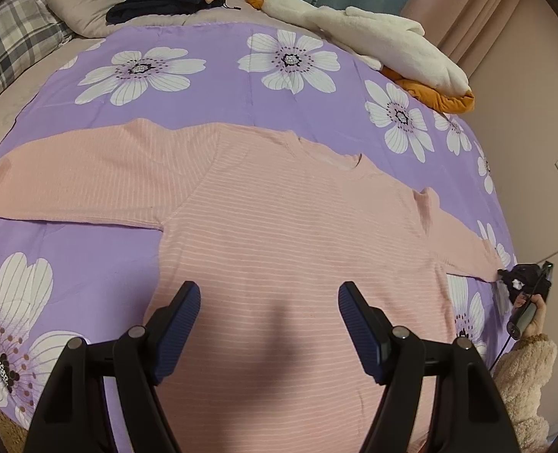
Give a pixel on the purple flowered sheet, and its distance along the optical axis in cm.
(233, 89), 34.7 cm
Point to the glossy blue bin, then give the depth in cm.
I don't see any glossy blue bin in this image.
